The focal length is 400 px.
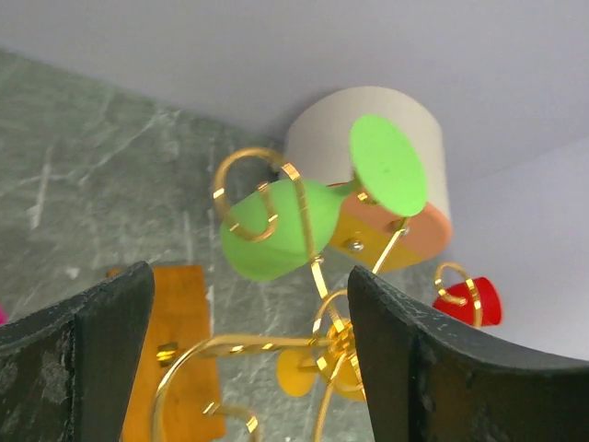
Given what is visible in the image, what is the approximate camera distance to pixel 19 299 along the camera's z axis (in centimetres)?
39.3

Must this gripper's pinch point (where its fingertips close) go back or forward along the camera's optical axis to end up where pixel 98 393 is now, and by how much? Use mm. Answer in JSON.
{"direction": "back", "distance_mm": 52}

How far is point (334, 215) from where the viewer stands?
0.29 metres

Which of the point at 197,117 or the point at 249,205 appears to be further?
the point at 197,117

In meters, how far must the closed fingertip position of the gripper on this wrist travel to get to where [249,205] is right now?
0.17

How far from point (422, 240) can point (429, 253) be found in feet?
0.13

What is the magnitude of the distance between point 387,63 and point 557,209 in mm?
512

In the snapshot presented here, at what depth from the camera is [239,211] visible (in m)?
0.32

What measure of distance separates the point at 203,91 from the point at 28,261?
334 mm

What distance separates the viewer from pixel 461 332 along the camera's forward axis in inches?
3.42

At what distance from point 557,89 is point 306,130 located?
42.1 cm

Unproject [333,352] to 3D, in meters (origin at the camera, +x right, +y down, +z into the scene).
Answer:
(0.022, 0.076, 0.232)

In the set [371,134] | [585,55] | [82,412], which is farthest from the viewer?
[585,55]

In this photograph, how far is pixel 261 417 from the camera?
1.739 feet

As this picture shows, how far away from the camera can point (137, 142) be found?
538mm

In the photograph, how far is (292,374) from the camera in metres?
0.58

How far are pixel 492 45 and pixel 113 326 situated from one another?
0.61 meters

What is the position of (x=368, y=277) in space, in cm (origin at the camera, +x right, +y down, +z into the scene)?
(2.3, 1.8, 12.8)

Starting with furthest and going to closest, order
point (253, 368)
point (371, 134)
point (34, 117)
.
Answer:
point (253, 368)
point (34, 117)
point (371, 134)

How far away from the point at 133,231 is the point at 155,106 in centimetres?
20.1

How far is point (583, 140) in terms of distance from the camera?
0.81 meters

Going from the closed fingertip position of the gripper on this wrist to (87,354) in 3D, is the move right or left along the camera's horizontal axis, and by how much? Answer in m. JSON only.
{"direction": "left", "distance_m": 0.032}

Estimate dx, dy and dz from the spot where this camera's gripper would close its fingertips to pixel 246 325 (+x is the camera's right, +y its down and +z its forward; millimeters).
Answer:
(-52, 130, 411)

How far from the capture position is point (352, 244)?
55.0 centimetres

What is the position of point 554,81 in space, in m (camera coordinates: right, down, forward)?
(0.399, -0.215, 0.637)

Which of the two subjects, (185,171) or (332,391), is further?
(332,391)

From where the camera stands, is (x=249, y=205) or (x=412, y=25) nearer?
(x=249, y=205)
